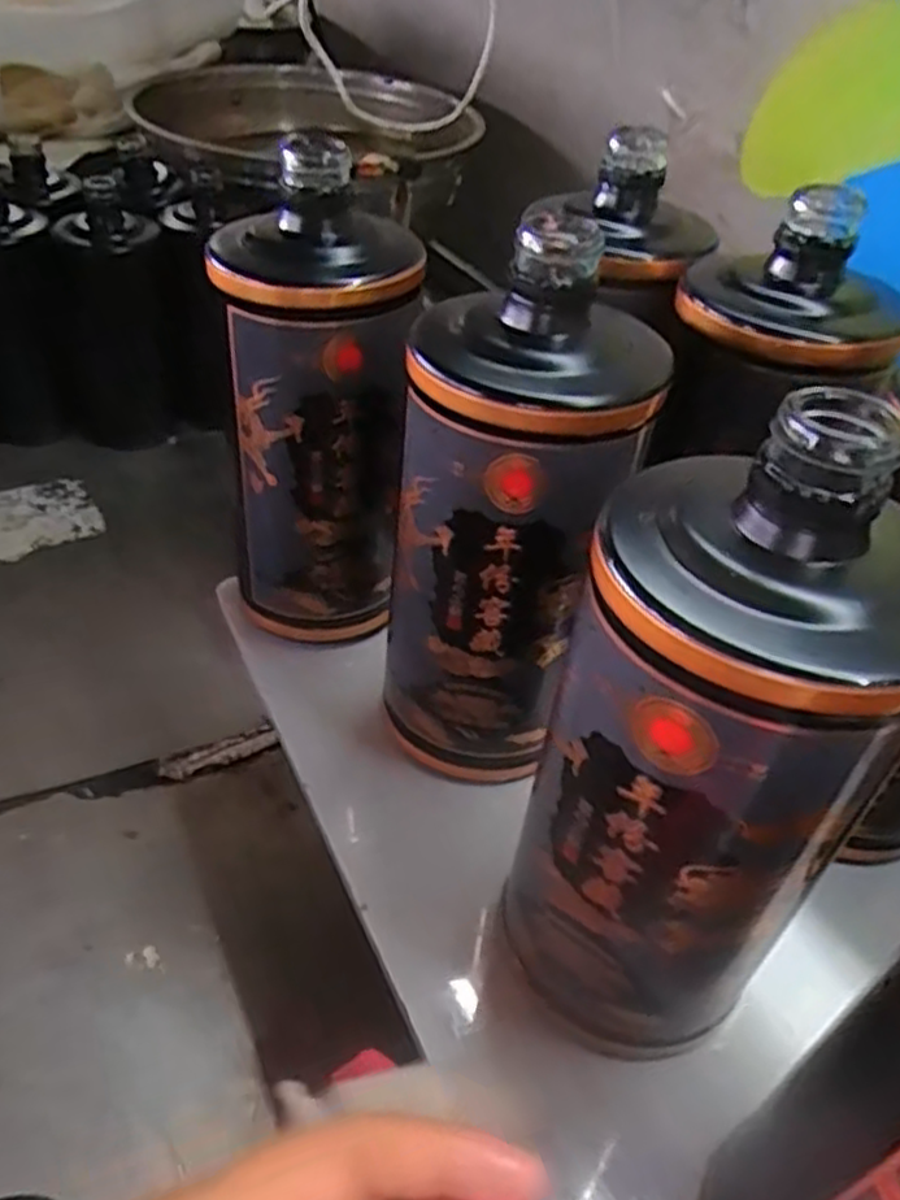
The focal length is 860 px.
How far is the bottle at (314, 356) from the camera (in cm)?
35.3
